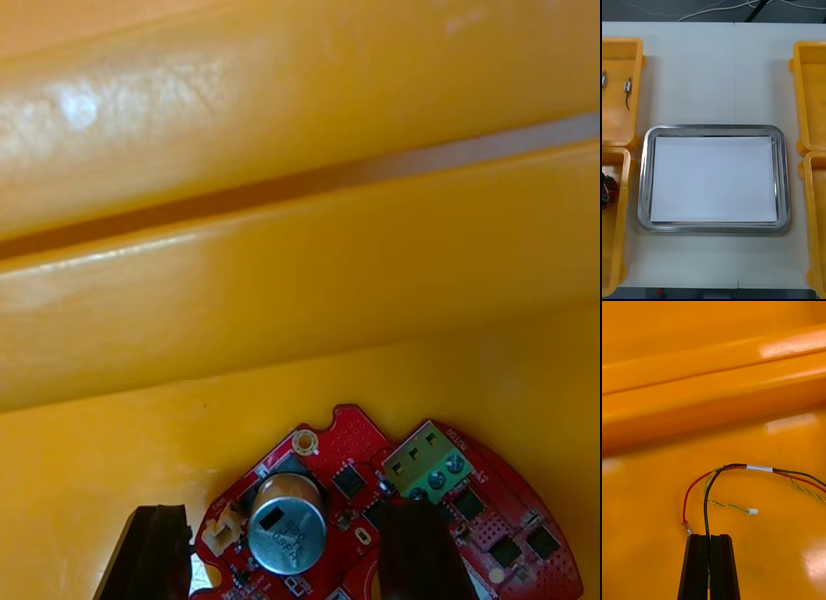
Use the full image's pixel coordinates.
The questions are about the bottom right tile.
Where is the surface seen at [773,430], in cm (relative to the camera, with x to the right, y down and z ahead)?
(5.9, -1.8, 17.0)

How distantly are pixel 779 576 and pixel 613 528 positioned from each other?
0.504 ft

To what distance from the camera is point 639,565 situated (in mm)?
156

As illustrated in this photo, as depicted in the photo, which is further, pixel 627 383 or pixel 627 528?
pixel 627 528

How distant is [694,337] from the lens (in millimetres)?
166

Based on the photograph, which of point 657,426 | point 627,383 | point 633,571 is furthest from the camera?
point 633,571

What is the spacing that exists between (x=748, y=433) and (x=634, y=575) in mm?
158

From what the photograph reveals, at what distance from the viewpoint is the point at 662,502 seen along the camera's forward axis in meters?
0.16

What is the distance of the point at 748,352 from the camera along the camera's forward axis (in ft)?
0.34

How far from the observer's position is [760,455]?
0.17 m

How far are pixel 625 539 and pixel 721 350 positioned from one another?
0.535ft

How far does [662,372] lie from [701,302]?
117 millimetres

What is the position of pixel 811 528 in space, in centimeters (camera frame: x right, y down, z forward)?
(9.5, 7.3, 17.1)

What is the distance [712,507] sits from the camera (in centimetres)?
16.3

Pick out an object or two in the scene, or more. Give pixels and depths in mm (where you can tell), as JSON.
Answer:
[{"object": "cable", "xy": [742, 467]}, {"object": "white band", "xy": [759, 468]}, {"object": "white plug", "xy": [752, 510], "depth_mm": 165}]

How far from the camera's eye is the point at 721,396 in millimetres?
103

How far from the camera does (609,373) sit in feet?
0.32
